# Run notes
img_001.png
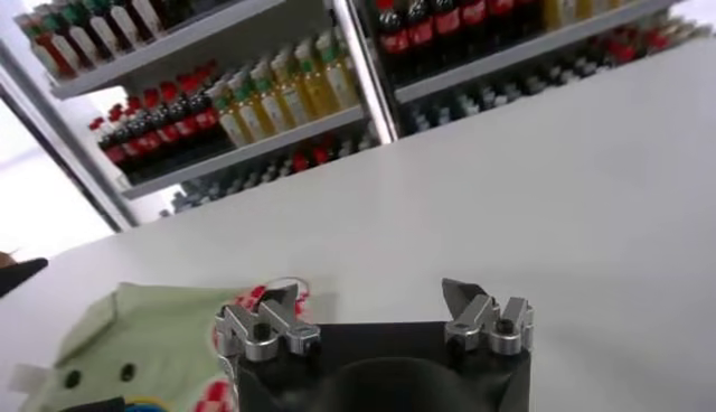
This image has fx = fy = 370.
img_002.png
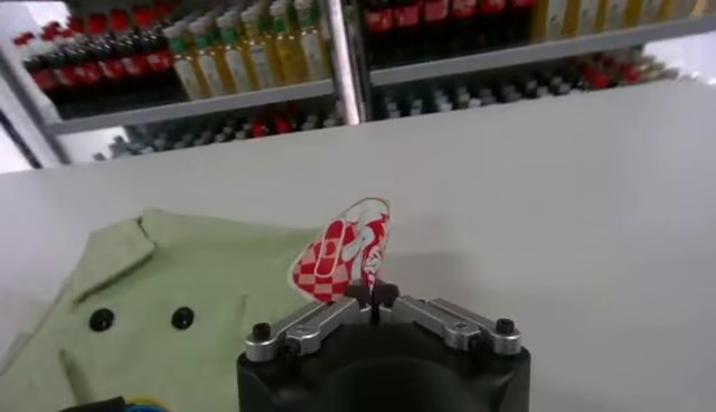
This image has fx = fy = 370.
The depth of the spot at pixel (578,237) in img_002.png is 28.3 cm.
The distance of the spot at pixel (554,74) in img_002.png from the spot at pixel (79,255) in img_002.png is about 127.9 cm.
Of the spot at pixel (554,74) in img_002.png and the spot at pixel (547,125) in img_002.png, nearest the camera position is the spot at pixel (547,125) in img_002.png.
